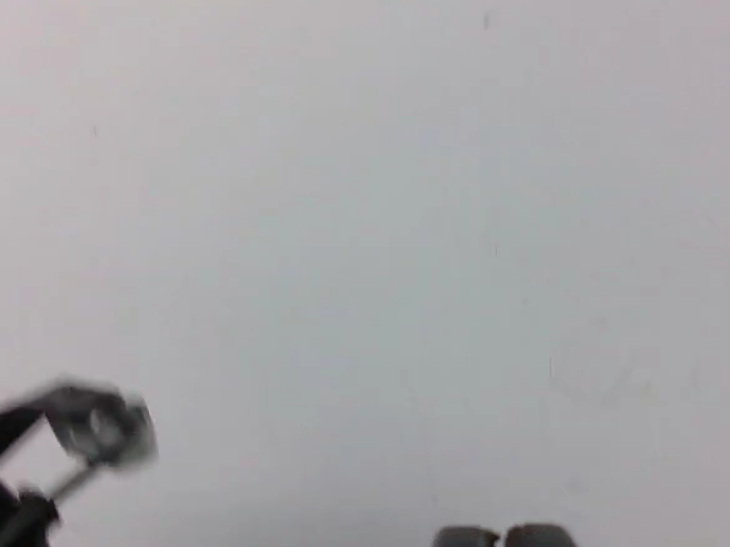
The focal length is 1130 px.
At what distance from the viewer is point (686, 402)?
2.075ft

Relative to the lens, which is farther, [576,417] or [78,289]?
[78,289]

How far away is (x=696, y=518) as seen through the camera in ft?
2.142

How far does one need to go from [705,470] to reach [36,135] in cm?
46.3

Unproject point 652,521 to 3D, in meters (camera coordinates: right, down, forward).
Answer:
(0.172, 0.149, 0.665)

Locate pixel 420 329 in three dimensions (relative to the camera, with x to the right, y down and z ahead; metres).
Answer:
(0.033, 0.034, 0.685)

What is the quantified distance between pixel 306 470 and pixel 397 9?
308 mm

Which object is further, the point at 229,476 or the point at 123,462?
the point at 229,476

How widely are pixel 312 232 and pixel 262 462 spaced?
0.566 ft

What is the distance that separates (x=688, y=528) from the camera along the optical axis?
65.8 cm

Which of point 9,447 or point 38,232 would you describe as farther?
point 38,232

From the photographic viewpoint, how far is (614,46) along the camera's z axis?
0.583m

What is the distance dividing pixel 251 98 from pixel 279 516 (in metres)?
0.284

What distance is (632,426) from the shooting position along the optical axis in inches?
25.62

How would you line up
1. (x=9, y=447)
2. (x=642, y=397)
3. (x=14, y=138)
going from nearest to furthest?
(x=9, y=447) < (x=642, y=397) < (x=14, y=138)

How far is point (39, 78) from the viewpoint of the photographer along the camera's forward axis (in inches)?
28.73

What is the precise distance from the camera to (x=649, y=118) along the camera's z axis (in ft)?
1.930

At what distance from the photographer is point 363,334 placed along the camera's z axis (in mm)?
702

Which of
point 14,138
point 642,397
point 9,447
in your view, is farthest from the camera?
point 14,138

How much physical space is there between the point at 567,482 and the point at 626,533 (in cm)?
4.7

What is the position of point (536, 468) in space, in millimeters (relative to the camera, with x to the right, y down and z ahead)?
(105, 120, 685)

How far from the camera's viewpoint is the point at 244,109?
2.235 feet

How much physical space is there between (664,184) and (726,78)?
0.064 meters
